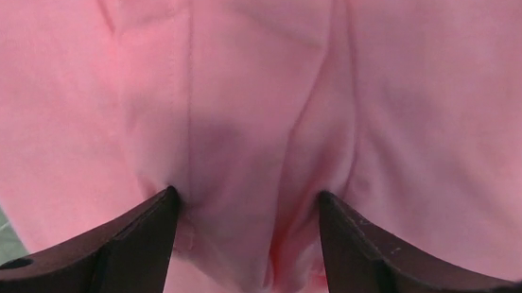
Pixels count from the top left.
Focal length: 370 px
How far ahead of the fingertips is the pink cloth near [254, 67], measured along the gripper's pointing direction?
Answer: 2.3 centimetres forward.
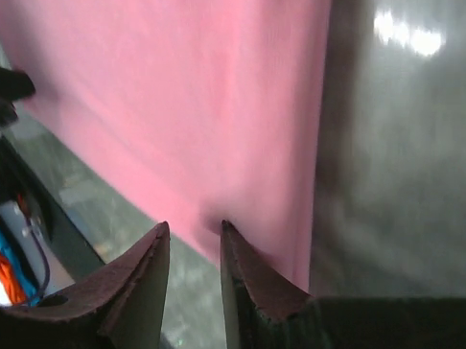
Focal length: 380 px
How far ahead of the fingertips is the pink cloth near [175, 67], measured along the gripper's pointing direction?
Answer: 3.4 centimetres forward.
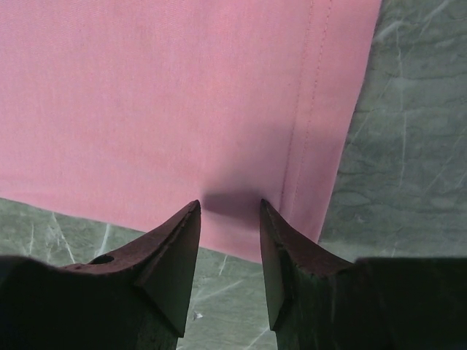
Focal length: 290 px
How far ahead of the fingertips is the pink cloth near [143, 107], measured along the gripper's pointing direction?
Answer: 3.0 centimetres forward.
